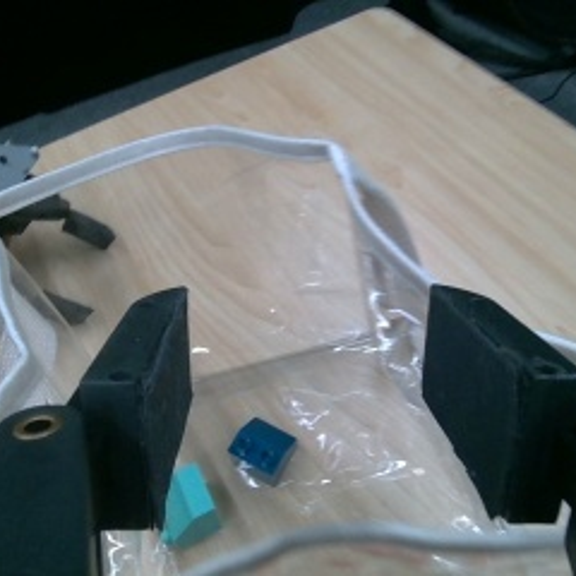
Query: I need the width of the blue brick near (260, 447).
1: 2.3 centimeters
2: 1.6 centimeters
3: 3.3 centimeters
Result: 3: 3.3 centimeters
Query: I'd like the distance from the camera to the blue brick near (260, 447).
1: 13.4 centimeters
2: 20.5 centimeters
3: 31.4 centimeters
Result: 3: 31.4 centimeters
